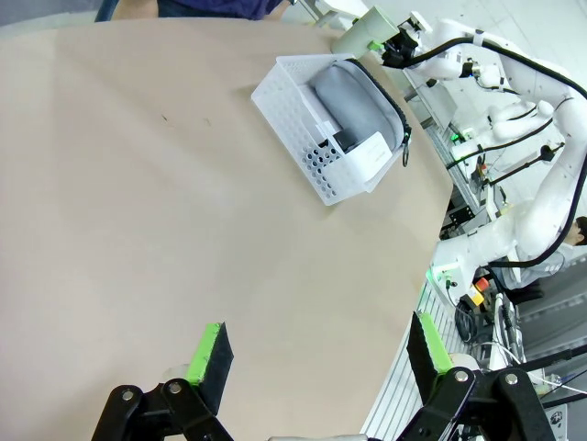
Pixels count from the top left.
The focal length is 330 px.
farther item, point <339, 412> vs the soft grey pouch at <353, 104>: The soft grey pouch at <353, 104>
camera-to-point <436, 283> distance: 946 mm
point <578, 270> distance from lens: 2525 mm
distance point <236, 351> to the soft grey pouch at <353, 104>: 454 mm
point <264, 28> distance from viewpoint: 555 mm
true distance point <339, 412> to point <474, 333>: 888 mm
